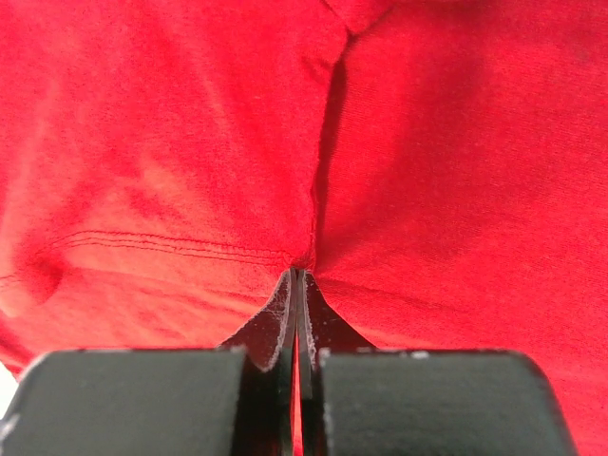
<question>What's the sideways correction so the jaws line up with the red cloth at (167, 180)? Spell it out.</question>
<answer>left by five centimetres</answer>
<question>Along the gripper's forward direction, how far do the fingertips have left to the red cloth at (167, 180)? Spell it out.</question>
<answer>four centimetres</answer>
